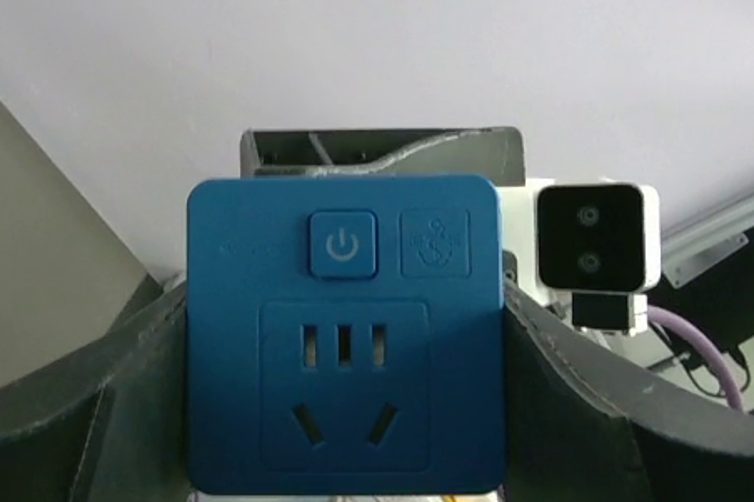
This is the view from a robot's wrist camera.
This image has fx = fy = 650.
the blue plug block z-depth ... 0.119 meters
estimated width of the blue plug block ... 0.057 meters
